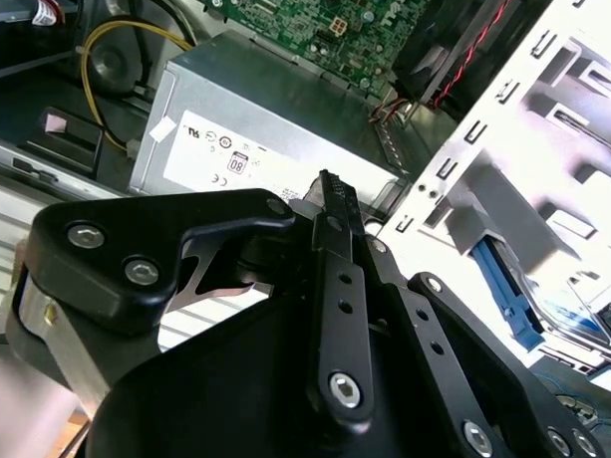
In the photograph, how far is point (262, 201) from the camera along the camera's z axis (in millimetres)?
112

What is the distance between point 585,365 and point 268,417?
330 millimetres

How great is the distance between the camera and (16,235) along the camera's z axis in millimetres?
433

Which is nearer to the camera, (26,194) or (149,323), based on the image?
(149,323)

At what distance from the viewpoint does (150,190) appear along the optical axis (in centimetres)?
22.5

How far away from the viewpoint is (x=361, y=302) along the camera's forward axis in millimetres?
87

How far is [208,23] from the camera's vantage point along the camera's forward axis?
1.026ft

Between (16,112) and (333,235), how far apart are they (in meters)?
0.248

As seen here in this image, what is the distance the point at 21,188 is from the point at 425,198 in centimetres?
22.1

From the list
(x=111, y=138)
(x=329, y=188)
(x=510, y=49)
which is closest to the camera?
(x=329, y=188)

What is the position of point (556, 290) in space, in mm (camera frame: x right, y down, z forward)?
(220, 54, 345)

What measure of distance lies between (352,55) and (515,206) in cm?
17.9

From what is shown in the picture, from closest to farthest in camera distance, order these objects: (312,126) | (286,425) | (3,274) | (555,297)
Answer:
1. (286,425)
2. (312,126)
3. (555,297)
4. (3,274)

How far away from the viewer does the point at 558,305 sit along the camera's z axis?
0.321m

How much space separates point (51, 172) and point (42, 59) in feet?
0.425

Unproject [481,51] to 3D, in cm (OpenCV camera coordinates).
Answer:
(8.1, -8.1, 17.8)

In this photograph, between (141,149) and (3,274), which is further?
(3,274)

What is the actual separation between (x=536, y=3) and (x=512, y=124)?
0.207 m

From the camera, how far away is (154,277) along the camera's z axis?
2.87 inches

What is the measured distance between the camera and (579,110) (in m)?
0.338

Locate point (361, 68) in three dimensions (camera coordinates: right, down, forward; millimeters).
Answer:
(45, -130, 316)

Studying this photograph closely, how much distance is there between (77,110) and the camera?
295mm

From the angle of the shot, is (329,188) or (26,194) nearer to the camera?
(329,188)
